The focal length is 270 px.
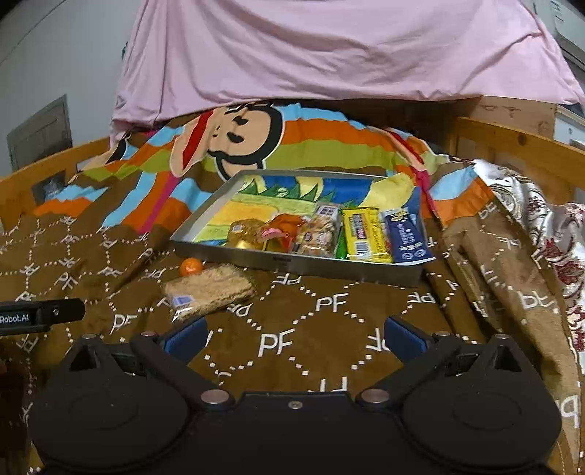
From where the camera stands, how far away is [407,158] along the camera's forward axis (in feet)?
1.766

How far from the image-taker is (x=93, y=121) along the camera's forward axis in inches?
39.30

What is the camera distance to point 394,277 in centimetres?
28.7

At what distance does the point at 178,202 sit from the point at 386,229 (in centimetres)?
35.5

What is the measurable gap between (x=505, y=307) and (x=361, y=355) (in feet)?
0.452

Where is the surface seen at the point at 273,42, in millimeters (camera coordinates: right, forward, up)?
(-67, 632, 619)

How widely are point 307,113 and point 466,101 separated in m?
0.434

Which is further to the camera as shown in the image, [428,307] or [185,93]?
[185,93]

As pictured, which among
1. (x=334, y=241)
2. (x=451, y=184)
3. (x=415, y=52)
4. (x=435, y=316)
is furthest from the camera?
(x=415, y=52)

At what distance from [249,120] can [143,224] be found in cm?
38.1

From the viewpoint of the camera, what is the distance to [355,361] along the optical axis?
0.675 ft

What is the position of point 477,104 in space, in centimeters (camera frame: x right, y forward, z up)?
(45.2, 49.5, 36.8)

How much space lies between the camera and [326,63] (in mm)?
596

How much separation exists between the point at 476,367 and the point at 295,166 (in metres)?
0.545

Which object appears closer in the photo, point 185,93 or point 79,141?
point 185,93

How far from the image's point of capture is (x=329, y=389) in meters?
0.185

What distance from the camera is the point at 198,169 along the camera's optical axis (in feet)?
1.737

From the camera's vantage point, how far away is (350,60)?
568 millimetres

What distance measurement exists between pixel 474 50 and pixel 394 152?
0.377 meters

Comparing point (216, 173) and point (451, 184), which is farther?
point (216, 173)

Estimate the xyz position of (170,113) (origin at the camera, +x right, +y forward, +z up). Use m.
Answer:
(-0.415, 0.753, 0.460)

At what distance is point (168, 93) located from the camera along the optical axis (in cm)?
76.4

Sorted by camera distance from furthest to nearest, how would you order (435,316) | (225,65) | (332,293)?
(225,65)
(332,293)
(435,316)
